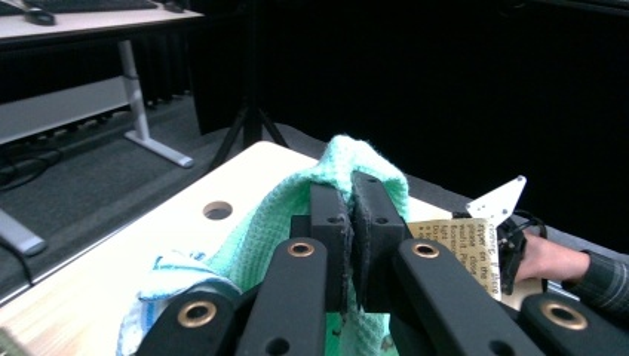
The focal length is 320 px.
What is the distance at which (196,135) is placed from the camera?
2050 mm

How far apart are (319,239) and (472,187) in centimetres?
134.4

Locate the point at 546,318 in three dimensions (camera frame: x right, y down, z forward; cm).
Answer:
(3.9, 2.3, 5.4)

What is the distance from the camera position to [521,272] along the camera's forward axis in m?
0.447

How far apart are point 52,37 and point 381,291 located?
1.229 m

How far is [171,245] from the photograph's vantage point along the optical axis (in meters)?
0.479

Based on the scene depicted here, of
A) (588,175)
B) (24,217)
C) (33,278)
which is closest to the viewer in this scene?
(588,175)

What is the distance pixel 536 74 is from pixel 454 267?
1.193m

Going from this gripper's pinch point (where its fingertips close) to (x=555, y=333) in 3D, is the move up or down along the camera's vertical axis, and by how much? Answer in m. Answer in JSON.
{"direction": "down", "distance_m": 0.017}

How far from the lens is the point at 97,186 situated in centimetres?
155.6

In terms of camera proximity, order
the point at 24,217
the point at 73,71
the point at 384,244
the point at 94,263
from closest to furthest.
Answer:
the point at 384,244 → the point at 94,263 → the point at 24,217 → the point at 73,71

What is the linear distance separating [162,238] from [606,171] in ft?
4.179

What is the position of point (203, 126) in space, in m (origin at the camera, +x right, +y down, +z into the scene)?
(-0.606, -0.282, 1.761)

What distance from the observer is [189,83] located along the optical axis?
8.298 feet

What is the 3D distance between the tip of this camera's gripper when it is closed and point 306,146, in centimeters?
196.7

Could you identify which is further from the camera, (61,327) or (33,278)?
(33,278)

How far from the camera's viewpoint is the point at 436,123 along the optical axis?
1.239 m

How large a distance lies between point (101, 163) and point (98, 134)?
1.096 ft

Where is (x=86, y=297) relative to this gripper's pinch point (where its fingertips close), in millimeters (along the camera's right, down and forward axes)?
(-294, 141, 285)

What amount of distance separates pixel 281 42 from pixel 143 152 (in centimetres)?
101.7

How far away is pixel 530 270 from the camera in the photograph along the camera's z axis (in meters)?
0.447

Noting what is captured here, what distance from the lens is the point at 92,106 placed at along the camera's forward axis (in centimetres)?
161.8

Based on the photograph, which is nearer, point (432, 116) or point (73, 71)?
point (432, 116)

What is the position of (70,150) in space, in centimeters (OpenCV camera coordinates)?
(-134.0, -15.2, 175.2)

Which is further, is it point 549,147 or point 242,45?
point 242,45

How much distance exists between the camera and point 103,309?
38.8 cm

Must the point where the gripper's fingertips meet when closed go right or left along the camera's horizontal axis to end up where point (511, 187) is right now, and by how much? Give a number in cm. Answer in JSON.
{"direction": "right", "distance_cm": 25.1}
